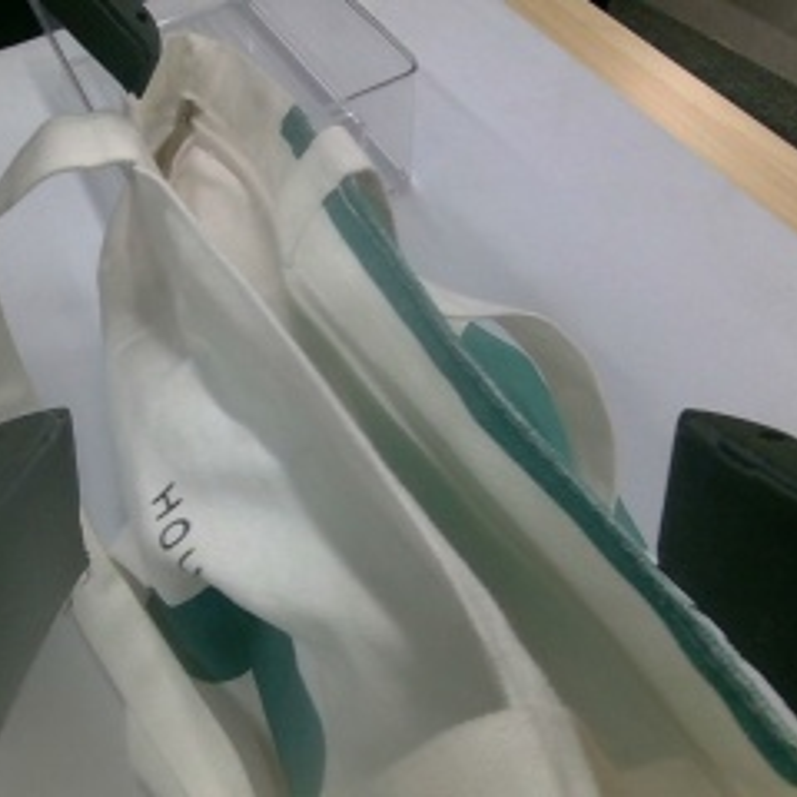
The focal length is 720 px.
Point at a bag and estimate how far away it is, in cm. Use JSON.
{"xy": [333, 589], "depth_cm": 13.8}
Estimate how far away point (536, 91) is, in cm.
45.3
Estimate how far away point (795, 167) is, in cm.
41.6
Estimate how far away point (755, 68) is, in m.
1.426
